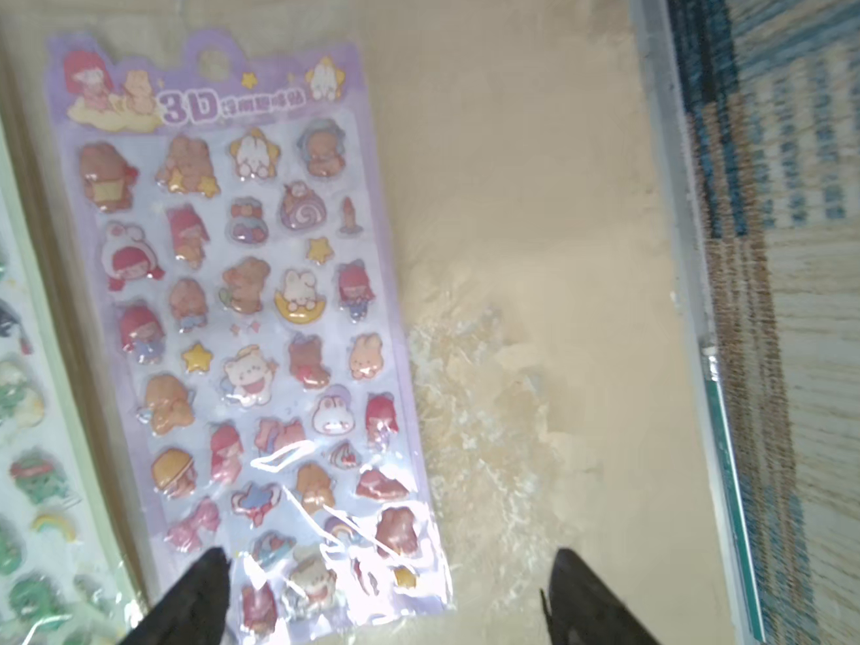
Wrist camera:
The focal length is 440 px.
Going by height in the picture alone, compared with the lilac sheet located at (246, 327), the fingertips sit lower.
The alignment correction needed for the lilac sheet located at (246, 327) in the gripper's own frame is 0.05 m to the left and 0.02 m up.
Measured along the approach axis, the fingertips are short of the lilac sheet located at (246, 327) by 0.08 m.
